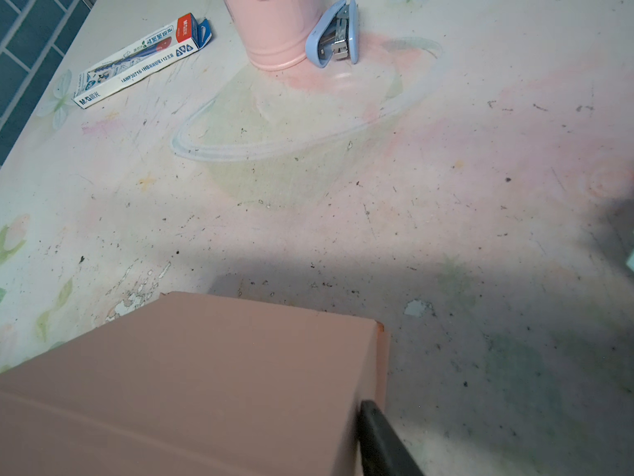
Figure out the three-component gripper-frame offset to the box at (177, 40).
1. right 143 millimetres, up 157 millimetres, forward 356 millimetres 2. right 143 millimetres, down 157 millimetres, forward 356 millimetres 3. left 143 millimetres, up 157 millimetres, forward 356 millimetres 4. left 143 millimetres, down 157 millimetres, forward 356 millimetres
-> 3
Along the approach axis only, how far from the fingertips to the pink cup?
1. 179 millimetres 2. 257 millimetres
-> 2
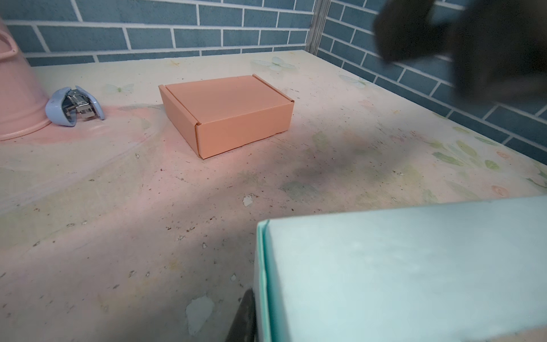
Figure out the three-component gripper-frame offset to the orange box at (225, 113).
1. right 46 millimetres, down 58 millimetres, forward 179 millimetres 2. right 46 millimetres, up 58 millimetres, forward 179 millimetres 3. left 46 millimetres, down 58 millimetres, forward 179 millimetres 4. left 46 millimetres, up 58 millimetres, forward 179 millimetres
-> 4
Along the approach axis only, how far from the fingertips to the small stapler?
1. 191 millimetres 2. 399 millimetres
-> 1
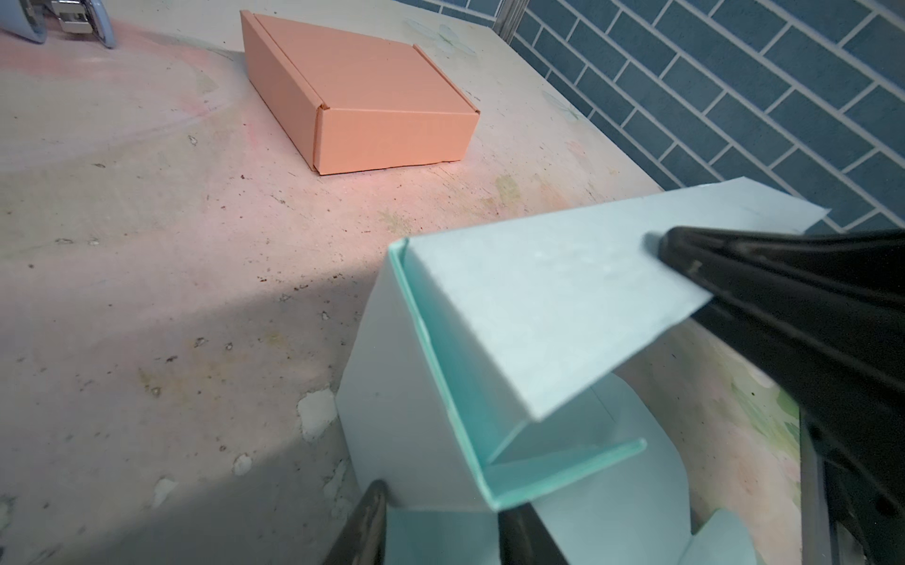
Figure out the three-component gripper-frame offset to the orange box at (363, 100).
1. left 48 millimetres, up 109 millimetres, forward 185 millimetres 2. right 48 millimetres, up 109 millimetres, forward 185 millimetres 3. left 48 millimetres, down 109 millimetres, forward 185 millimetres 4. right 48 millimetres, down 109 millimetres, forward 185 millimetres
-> 1
